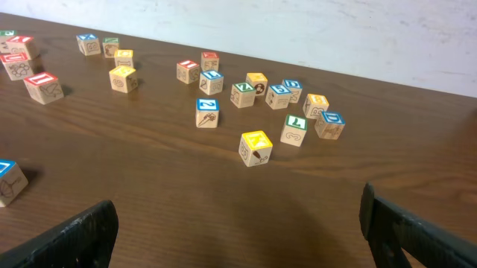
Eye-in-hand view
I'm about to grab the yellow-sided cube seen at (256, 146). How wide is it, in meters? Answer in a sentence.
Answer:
Width-wise, the yellow-sided cube seen at (256, 146) comes in at 0.045 m.
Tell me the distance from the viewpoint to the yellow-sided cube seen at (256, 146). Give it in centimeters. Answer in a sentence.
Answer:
In this image, the depth of the yellow-sided cube seen at (256, 146) is roughly 29.0 cm.
